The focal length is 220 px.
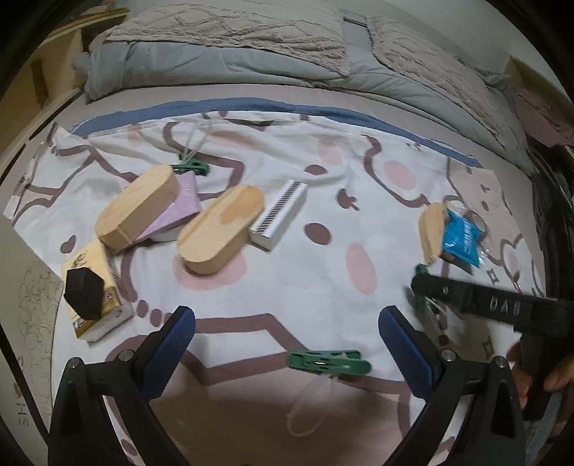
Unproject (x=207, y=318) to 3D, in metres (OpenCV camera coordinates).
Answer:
(-0.056, 0.052, 0.146)

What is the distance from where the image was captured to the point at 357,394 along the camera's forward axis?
126mm

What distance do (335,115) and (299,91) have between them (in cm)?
20.6

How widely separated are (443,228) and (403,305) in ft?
0.385

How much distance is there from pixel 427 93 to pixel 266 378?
2.643 ft

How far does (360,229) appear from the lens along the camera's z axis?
0.205 meters

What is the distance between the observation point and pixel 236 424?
0.107 meters

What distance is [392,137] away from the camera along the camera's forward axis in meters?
0.273

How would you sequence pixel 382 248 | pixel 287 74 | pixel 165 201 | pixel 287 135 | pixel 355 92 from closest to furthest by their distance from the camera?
pixel 165 201, pixel 382 248, pixel 287 135, pixel 287 74, pixel 355 92

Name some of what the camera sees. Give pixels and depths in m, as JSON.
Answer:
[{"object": "white ridged box", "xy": [281, 215], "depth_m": 0.179}]

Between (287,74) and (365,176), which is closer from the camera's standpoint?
(365,176)

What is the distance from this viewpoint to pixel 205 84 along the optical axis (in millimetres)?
406

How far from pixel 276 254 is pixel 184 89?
1.564 feet

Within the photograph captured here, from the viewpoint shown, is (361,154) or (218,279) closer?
(218,279)

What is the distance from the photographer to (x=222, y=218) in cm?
17.0

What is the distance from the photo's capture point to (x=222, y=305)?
153 mm

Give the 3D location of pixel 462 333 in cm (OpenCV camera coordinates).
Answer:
(18.4, 9.1, 16.0)

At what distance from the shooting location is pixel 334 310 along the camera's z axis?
0.161 metres
